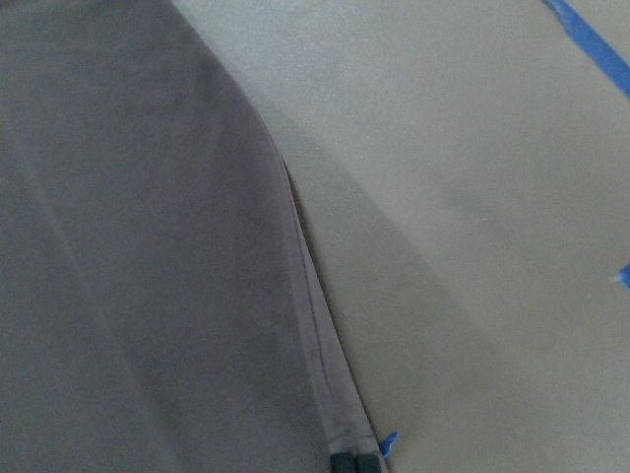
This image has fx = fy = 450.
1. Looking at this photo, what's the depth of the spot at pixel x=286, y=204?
22.2 cm
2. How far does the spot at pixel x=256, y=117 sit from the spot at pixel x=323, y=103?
3.5 cm
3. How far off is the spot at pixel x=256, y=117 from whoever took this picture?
23.1 cm
